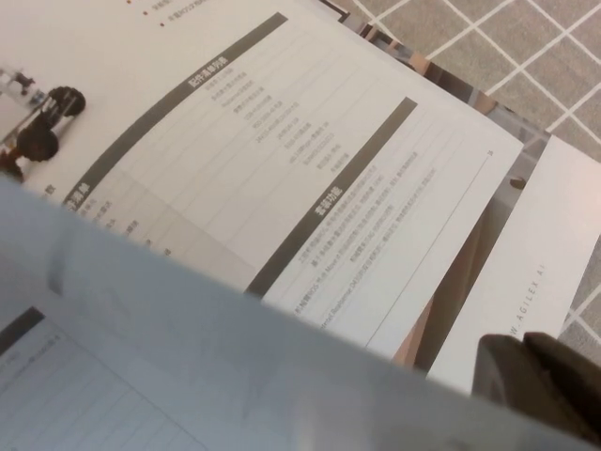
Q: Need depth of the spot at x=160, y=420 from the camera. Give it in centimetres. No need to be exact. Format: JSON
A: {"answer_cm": 23}
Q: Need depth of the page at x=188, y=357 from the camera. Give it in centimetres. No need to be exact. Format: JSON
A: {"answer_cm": 24}
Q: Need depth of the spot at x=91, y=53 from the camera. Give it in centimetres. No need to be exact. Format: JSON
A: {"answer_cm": 28}
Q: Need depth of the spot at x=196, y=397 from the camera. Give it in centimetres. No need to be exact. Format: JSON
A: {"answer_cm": 23}
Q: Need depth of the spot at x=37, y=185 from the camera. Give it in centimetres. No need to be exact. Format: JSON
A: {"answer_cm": 26}
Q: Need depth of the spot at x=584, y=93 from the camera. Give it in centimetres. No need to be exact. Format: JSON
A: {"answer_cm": 35}
